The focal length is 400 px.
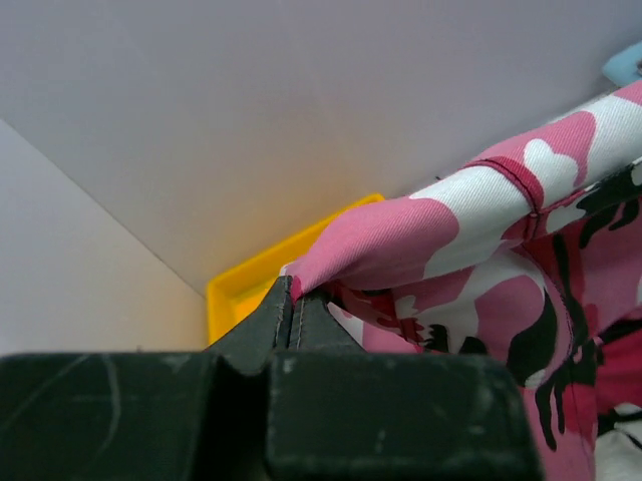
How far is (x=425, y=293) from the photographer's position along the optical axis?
15.4cm

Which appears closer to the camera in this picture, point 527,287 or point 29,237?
point 527,287

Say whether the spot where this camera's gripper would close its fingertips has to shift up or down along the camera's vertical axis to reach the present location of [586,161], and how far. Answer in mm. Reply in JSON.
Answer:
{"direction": "up", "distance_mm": 41}

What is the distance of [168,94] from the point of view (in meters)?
0.544

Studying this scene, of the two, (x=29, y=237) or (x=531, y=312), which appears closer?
(x=531, y=312)

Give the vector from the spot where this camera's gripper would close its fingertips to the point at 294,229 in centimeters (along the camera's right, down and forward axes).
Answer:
(-3.1, -4.4, 60.3)

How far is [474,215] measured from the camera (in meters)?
0.121

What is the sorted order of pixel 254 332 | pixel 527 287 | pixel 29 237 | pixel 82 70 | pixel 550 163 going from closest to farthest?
pixel 254 332 → pixel 550 163 → pixel 527 287 → pixel 29 237 → pixel 82 70

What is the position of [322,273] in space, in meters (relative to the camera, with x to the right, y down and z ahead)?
(0.003, 0.009, 0.124)

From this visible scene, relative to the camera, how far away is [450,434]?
0.099 ft

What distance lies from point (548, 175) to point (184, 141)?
0.561 metres

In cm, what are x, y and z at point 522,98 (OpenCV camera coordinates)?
(37.0, -25.8, 69.1)

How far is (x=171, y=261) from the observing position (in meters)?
0.727

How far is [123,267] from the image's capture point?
589 millimetres

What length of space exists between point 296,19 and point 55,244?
42.4 cm

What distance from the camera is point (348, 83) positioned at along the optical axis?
59.8 cm

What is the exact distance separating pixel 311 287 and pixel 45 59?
54.8 centimetres

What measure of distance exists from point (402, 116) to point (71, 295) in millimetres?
550

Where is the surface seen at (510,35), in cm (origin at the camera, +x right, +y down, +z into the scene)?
(30.9, -32.9, 61.2)

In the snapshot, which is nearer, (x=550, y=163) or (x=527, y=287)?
(x=550, y=163)

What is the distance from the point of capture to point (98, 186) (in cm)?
60.3

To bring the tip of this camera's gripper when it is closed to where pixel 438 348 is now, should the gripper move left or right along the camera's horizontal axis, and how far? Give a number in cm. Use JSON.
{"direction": "right", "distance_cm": 6.0}

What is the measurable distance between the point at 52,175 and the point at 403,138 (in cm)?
54.5

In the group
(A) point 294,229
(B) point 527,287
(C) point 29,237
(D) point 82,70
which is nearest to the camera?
(B) point 527,287

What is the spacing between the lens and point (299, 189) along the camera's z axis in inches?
27.53

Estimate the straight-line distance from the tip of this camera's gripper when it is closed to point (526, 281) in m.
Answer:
0.094

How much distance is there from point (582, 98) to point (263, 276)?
686 millimetres
